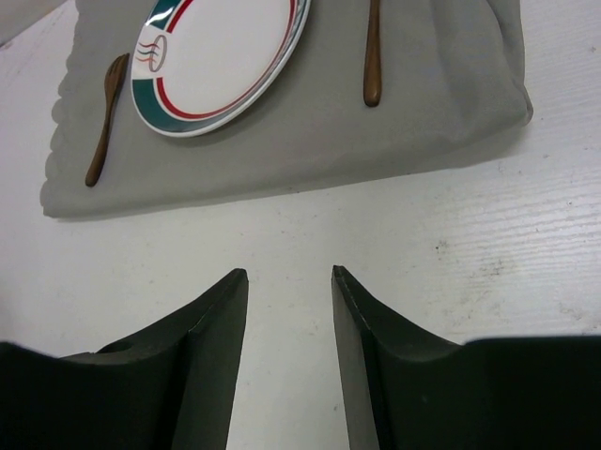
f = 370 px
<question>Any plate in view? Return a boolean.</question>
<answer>True</answer>
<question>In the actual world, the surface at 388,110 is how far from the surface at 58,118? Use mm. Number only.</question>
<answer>388</answer>
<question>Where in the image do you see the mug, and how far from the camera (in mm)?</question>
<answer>Can't see any mug</answer>
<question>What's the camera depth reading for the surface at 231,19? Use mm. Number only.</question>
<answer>330</answer>
